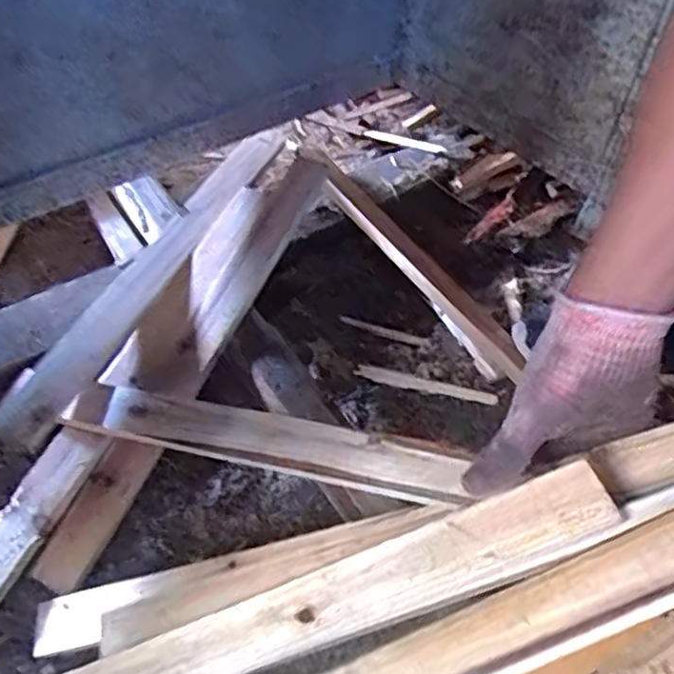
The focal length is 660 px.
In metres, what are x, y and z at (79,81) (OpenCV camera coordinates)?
(-0.225, -0.223, 0.594)

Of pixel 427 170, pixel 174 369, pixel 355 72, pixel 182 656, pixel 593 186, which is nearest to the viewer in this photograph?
pixel 182 656

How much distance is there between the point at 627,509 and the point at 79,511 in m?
0.437

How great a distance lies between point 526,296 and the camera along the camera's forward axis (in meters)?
0.802

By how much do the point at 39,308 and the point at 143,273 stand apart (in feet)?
0.368

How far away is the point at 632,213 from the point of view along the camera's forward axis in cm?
36.4

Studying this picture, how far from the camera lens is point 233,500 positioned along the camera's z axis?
0.616 m

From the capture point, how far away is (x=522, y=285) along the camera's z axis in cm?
82.3

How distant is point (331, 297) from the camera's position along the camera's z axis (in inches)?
31.46

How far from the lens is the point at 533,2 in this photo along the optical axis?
0.678 metres

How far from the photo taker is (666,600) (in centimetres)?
31.6

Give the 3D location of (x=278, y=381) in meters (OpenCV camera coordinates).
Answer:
(-0.055, 0.043, 0.629)

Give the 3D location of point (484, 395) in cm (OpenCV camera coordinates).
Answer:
(15.8, 6.3, 70.4)

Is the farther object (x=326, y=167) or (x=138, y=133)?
(x=326, y=167)

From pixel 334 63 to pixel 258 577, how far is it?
1.913 feet

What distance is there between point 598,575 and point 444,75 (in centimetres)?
64.1

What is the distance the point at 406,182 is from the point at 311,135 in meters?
0.196

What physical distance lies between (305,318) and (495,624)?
1.561ft

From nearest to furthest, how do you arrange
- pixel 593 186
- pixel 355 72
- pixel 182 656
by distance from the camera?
pixel 182 656 → pixel 593 186 → pixel 355 72

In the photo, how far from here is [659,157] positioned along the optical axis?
1.137 ft

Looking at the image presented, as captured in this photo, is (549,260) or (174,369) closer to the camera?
(174,369)

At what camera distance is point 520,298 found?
78.4cm

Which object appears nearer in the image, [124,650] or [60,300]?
[124,650]
